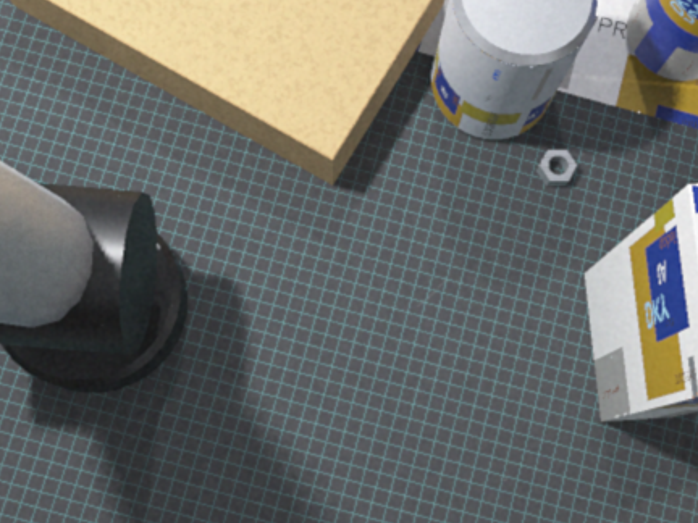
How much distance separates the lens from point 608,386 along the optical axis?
0.523 meters

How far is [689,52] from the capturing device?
1.807 ft

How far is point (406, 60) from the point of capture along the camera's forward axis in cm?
58.0

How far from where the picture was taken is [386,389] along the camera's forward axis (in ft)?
1.782

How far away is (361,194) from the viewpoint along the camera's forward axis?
0.570 metres

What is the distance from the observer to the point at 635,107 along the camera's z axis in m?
0.587

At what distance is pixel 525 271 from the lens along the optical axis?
561 mm

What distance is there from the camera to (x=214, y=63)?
0.538 meters
